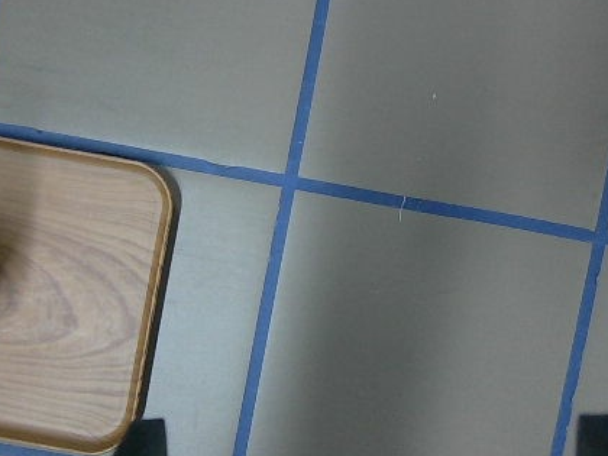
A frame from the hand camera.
Distance of point (174, 123) from the lens?
A) 0.231 metres B) 0.502 metres C) 2.372 metres D) 1.092 metres
Answer: B
Tell me how far it is between point (174, 123) and point (230, 87).
A) 0.110 metres B) 0.050 metres C) 0.075 metres
Answer: B
For the log: distance between point (346, 228) and point (498, 290)?
A) 0.074 metres B) 0.126 metres
Answer: B
